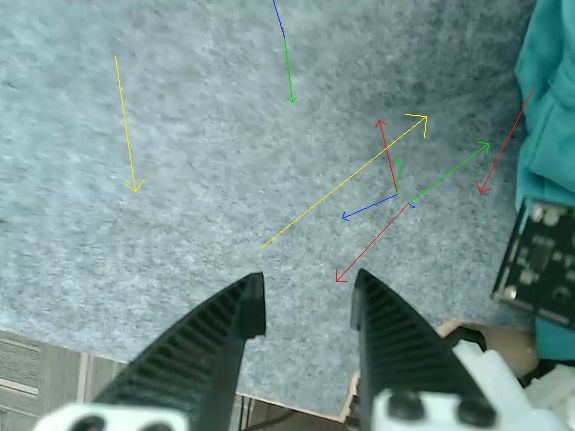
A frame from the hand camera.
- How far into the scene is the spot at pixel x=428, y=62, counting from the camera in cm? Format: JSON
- {"estimate_cm": 19.4}
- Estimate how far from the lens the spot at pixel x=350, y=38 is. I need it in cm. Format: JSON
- {"estimate_cm": 19.5}
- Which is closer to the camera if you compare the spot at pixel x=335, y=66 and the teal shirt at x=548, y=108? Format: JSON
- {"estimate": "teal shirt at x=548, y=108"}
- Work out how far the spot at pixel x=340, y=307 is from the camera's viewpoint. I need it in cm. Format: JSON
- {"estimate_cm": 23.6}
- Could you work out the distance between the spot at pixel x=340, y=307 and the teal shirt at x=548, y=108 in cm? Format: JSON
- {"estimate_cm": 14.2}
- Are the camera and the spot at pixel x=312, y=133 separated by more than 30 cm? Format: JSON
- {"estimate": false}
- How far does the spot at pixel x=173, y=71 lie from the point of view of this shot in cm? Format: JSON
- {"estimate_cm": 20.9}
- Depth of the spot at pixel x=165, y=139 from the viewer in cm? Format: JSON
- {"estimate_cm": 21.9}
